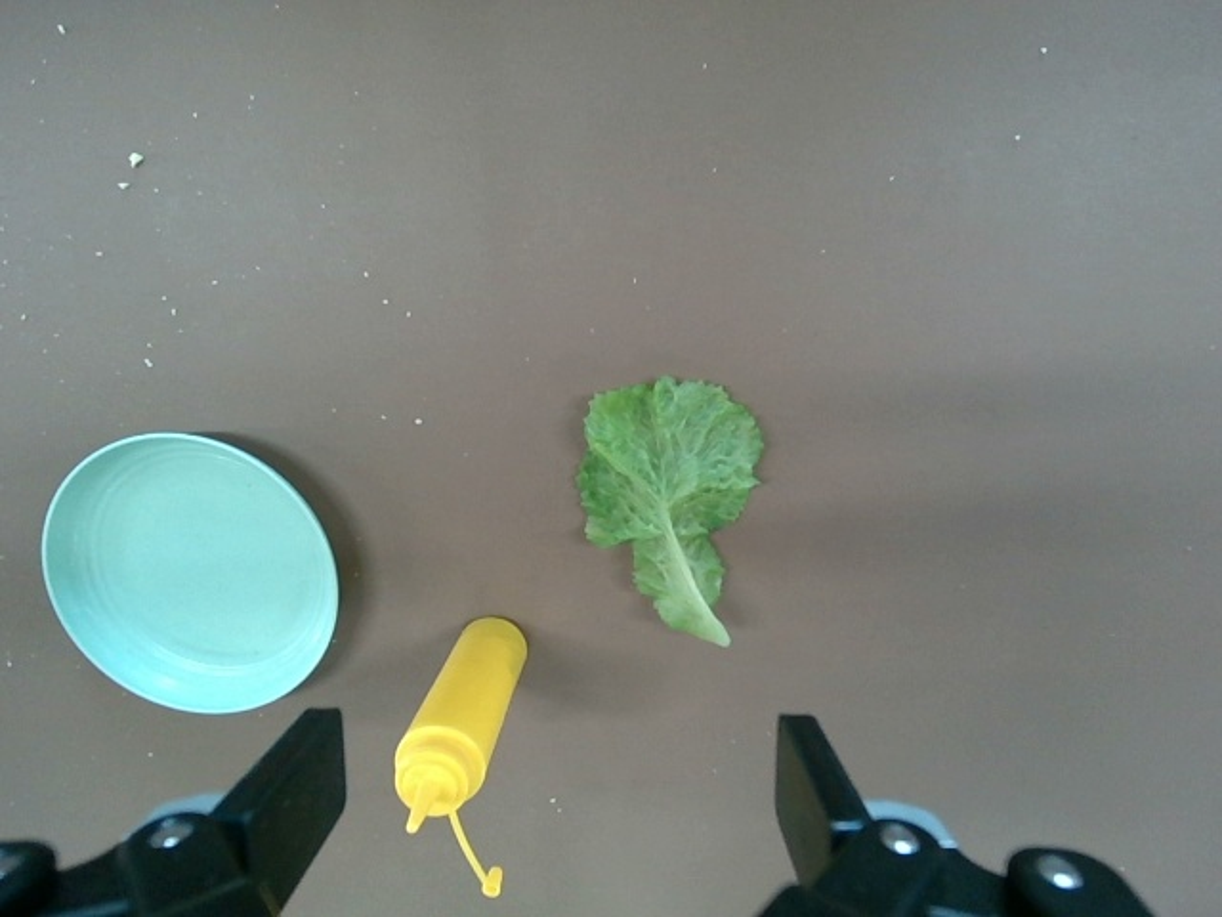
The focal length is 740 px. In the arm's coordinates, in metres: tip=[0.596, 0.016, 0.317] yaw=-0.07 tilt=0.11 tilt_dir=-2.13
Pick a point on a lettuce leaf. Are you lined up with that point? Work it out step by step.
Lettuce leaf: at (669, 467)
Spot straight below the gripper: (619, 456)
Offset right in the image ≈ 0.031 m
Offset up in the image ≈ -0.008 m
Image right, in the arm's axes = (cos(yaw), sin(yaw)) = (cos(-0.07), sin(-0.07)) = (0.998, -0.070)
Image up, in the arm's axes = (-sin(yaw), cos(yaw)) = (0.070, 0.998)
Move = offset right × image right + offset up × image up = 0.031 × (0.998, -0.070) + (-0.008) × (0.070, 0.998) = (0.030, -0.010) m
Goal = tip + move = (0.596, 0.016) + (0.030, -0.010) = (0.626, 0.006) m
Length of the move = √(0.030² + (-0.010)²) = 0.032 m
Lined up (within 0.02 m)? 0.032 ≥ 0.02, so no
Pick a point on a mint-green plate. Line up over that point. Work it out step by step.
Mint-green plate: at (188, 564)
Spot straight below the gripper: (619, 456)
Offset right in the image ≈ -0.297 m
Offset up in the image ≈ -0.080 m
Image right, in the arm's axes = (cos(yaw), sin(yaw)) = (cos(-0.07), sin(-0.07)) = (0.998, -0.070)
Image up, in the arm's axes = (-sin(yaw), cos(yaw)) = (0.070, 0.998)
Move = offset right × image right + offset up × image up = -0.297 × (0.998, -0.070) + (-0.080) × (0.070, 0.998) = (-0.302, -0.059) m
Goal = tip + move = (0.596, 0.016) + (-0.302, -0.059) = (0.294, -0.043) m
Length of the move = √((-0.302)² + (-0.059)²) = 0.308 m
Lined up already (within 0.02 m)? 0.308 ≥ 0.02, so no
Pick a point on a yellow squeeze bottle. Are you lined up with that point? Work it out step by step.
Yellow squeeze bottle: at (443, 755)
Spot straight below the gripper: (619, 456)
Offset right in the image ≈ -0.083 m
Offset up in the image ≈ -0.124 m
Image right, in the arm's axes = (cos(yaw), sin(yaw)) = (cos(-0.07), sin(-0.07)) = (0.998, -0.070)
Image up, in the arm's axes = (-sin(yaw), cos(yaw)) = (0.070, 0.998)
Move = offset right × image right + offset up × image up = -0.083 × (0.998, -0.070) + (-0.124) × (0.070, 0.998) = (-0.092, -0.118) m
Goal = tip + move = (0.596, 0.016) + (-0.092, -0.118) = (0.504, -0.102) m
Length of the move = √((-0.092)² + (-0.118)²) = 0.150 m
Lined up (within 0.02 m)? 0.150 ≥ 0.02, so no
